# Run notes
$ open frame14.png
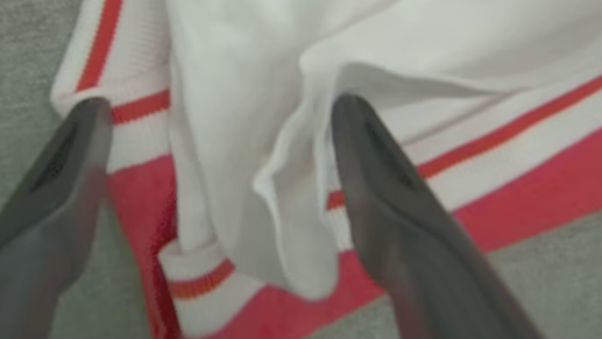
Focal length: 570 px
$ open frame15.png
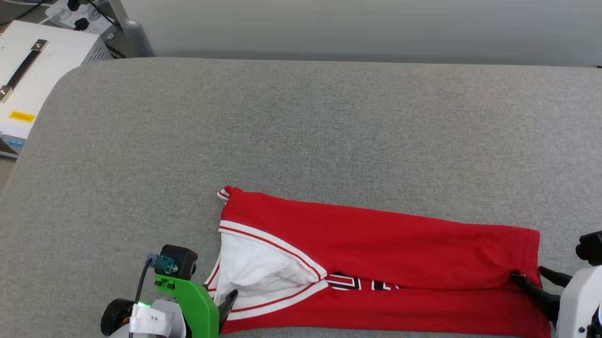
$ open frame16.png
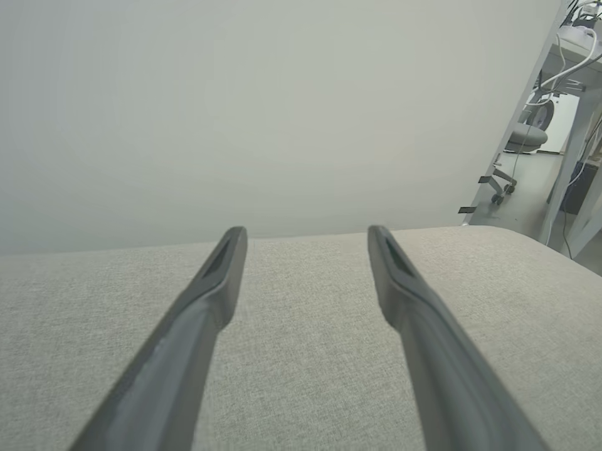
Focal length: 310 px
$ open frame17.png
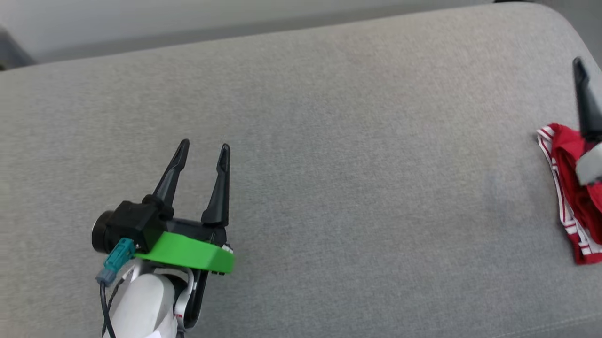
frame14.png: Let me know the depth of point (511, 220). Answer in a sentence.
The distance between the camera and point (511, 220) comes out to 142 millimetres.
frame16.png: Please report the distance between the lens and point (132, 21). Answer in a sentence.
In camera coordinates, point (132, 21) has a depth of 398 millimetres.
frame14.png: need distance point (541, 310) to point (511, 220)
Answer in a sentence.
The distance of point (541, 310) from point (511, 220) is about 28 millimetres.
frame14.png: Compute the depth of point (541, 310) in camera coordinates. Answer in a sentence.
Along the camera's viewing axis, point (541, 310) is 155 millimetres out.
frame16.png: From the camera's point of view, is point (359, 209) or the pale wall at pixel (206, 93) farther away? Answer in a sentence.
Of the two, the pale wall at pixel (206, 93) and point (359, 209), the farther is point (359, 209).
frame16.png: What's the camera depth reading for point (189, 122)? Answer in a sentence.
Measured from the camera, point (189, 122) is 495 millimetres away.
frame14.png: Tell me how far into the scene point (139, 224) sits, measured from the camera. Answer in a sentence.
The z-distance from the camera to point (139, 224) is 111 millimetres.
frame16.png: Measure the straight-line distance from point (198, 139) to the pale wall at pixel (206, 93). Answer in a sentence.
As the crow flies, point (198, 139) to the pale wall at pixel (206, 93) is 77 millimetres.
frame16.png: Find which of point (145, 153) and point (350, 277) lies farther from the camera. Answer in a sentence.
Measured from the camera, the farther of point (145, 153) and point (350, 277) is point (145, 153).
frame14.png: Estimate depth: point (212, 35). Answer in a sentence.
The estimated depth of point (212, 35) from the camera is 103 millimetres.
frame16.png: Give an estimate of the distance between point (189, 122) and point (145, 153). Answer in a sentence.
distance from point (189, 122) to point (145, 153) is roughly 91 millimetres
